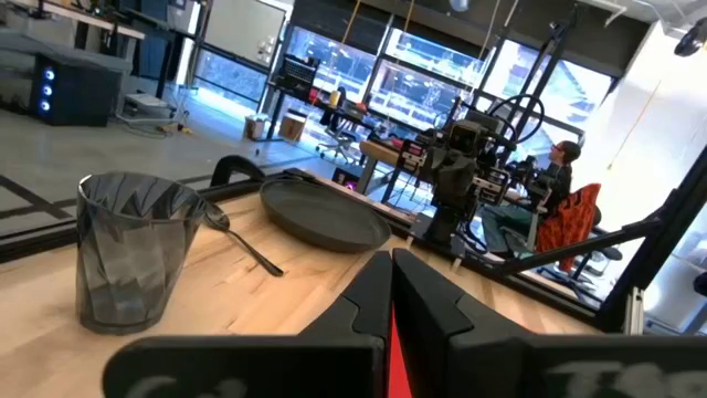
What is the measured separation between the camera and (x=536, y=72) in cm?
268.3

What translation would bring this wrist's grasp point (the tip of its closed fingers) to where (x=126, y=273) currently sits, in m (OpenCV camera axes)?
(-0.183, 0.034, 0.156)

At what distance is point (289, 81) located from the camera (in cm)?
461.4

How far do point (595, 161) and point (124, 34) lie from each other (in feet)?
17.211

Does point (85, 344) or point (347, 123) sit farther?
point (347, 123)

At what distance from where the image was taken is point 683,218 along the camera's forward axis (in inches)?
24.42

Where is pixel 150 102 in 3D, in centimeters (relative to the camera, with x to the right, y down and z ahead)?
(-216.2, -105.6, 372.4)

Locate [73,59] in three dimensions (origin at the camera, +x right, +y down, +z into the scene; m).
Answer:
(-2.231, -1.131, 2.785)

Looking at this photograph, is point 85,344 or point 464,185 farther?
point 464,185

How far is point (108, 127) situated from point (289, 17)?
2.723 metres

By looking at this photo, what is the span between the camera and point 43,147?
239.9cm

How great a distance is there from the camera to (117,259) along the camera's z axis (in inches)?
10.16

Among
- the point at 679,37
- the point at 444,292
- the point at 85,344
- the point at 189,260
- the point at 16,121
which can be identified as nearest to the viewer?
the point at 444,292

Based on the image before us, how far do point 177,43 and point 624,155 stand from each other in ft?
17.903

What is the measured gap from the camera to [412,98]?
15.746 ft

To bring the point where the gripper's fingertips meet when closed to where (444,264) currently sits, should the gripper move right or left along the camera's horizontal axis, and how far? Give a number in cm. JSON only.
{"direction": "right", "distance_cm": 16.3}

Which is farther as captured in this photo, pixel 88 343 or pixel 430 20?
pixel 430 20

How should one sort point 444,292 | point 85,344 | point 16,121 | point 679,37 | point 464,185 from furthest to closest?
point 679,37 > point 16,121 > point 464,185 > point 85,344 > point 444,292

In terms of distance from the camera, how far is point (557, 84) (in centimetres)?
461.6

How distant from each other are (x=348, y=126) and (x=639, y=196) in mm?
3578

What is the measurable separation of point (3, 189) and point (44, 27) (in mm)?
1701

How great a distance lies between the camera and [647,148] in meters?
4.042

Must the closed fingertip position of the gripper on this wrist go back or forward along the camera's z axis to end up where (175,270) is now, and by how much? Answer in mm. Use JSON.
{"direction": "forward", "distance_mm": 184}

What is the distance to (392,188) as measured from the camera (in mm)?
3305

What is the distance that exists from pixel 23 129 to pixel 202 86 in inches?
109.11

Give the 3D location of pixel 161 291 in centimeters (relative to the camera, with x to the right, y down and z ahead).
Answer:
(-16.2, 7.3, 29.5)

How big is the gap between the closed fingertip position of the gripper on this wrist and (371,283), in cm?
3.1
